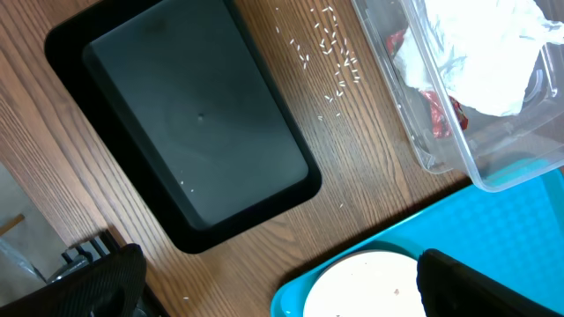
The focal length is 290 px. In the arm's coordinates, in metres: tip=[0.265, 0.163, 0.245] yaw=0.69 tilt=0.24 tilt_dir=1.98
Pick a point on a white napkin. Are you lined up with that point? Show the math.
White napkin: pixel (486, 34)
Going straight down, the gripper lands at: (268, 141)
Error right in the image ~ 0.210 m
Error up in the image ~ 0.113 m
Image right, in the arm's axes = (cos(yaw), sin(yaw)) = (cos(0.69), sin(0.69)) = (0.771, 0.637)
Image up, in the arm's axes = (-sin(yaw), cos(yaw)) = (-0.637, 0.771)
Move = error right * image right + error up * image up = 0.210 * (0.771, 0.637) + 0.113 * (-0.637, 0.771) = (0.090, 0.221) m
Goal = tip + move = (0.265, 0.163) + (0.090, 0.221) = (0.355, 0.384) m
Distance to move = sqrt(0.090**2 + 0.221**2) = 0.239 m
Lined up (within 0.02 m)? 0.239 >= 0.02, so no
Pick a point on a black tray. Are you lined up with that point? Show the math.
Black tray: pixel (259, 157)
Going straight down, the gripper lands at: (268, 141)
Error right in the image ~ -0.010 m
Error up in the image ~ -0.019 m
Image right, in the arm's axes = (cos(yaw), sin(yaw)) = (cos(0.69), sin(0.69)) = (0.771, 0.637)
Image up, in the arm's axes = (-sin(yaw), cos(yaw)) = (-0.637, 0.771)
Move = error right * image right + error up * image up = -0.010 * (0.771, 0.637) + (-0.019) * (-0.637, 0.771) = (0.004, -0.021) m
Goal = tip + move = (0.265, 0.163) + (0.004, -0.021) = (0.269, 0.142) m
Distance to move = sqrt(0.004**2 + (-0.021)**2) = 0.021 m
Lined up (within 0.02 m)? 0.021 >= 0.02, so no
